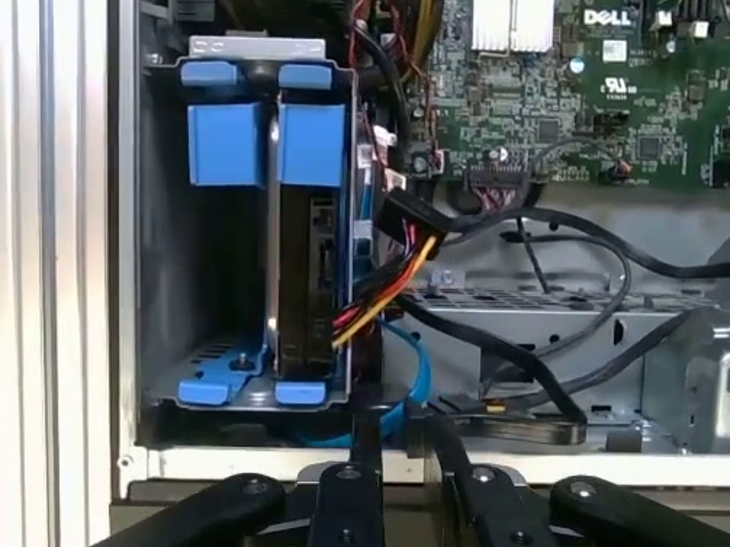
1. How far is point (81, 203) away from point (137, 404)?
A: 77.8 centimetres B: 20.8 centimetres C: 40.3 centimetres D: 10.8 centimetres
B
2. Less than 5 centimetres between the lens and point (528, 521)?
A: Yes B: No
B
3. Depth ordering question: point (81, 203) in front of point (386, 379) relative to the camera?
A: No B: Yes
A
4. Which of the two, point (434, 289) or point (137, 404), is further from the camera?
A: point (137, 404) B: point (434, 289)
B
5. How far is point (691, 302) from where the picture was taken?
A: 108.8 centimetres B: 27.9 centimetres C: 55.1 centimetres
B
